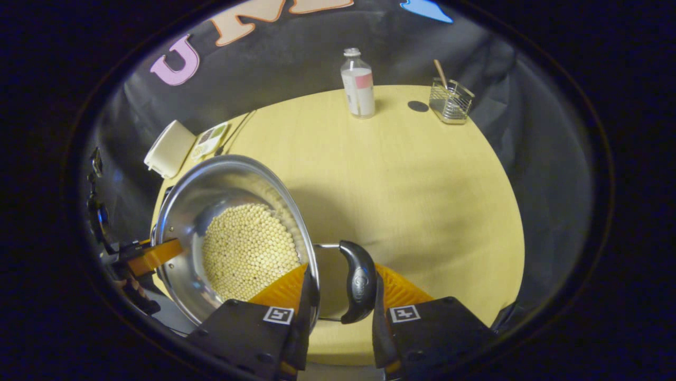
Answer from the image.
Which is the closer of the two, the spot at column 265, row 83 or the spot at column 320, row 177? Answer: the spot at column 320, row 177
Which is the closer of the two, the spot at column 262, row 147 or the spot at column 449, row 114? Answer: the spot at column 449, row 114
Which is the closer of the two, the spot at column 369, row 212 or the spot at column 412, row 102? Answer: the spot at column 369, row 212
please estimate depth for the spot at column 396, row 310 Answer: 0.06 m
